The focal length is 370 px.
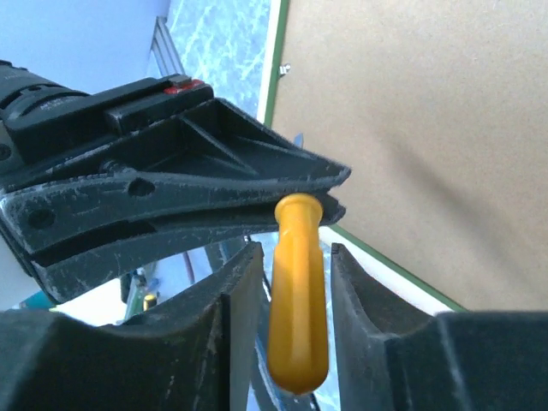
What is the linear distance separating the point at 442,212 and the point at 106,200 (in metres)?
0.18

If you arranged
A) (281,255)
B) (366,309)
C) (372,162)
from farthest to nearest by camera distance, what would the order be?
(372,162), (281,255), (366,309)

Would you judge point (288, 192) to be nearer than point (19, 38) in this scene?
Yes

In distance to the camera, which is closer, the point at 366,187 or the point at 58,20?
the point at 366,187

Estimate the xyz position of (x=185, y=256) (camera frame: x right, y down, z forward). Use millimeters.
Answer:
(-149, 87, 653)

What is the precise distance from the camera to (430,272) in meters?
0.23

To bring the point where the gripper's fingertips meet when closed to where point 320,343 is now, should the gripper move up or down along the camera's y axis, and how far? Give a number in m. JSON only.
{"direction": "down", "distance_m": 0.021}

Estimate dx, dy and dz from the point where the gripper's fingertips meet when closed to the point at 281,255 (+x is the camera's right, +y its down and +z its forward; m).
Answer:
(-0.006, -0.001, -0.022)

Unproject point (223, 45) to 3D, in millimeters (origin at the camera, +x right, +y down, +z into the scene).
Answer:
(-63, -206, 485)

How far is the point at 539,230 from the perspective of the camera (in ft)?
0.56

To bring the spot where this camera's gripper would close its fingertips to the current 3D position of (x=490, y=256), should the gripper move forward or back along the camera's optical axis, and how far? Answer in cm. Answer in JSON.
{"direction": "forward", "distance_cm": 4.4}

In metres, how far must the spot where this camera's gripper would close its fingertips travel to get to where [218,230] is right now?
0.03

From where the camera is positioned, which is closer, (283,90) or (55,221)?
(55,221)

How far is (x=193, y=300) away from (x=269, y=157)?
0.09m

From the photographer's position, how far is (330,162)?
0.16 m

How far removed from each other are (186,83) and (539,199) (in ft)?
0.59

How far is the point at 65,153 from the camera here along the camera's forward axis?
0.15 meters

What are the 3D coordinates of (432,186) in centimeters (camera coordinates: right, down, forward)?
(9.8, -1.2, 22.1)

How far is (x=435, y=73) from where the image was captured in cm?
21.4

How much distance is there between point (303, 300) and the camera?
0.11m

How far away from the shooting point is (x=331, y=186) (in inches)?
6.02

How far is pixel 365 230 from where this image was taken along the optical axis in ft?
0.90

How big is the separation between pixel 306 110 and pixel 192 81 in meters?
0.16

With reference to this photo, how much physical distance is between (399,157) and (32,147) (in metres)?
0.20

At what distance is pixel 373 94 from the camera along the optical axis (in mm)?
258

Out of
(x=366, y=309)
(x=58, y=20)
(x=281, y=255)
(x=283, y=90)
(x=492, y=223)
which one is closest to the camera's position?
(x=366, y=309)

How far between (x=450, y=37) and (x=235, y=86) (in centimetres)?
30.7
